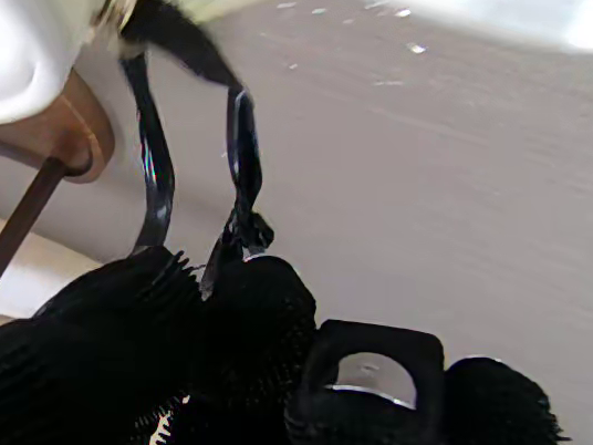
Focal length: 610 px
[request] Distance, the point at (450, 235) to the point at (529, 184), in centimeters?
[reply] 5.4
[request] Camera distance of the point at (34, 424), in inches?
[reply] 2.6
